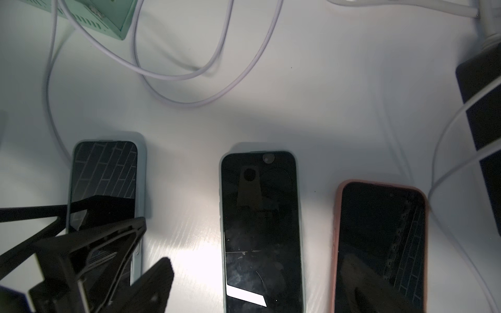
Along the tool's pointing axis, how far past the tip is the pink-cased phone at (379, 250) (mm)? Looks like 45 mm.
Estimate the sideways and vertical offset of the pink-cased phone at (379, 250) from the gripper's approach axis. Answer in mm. You'd move 113 mm right and 48 mm down.
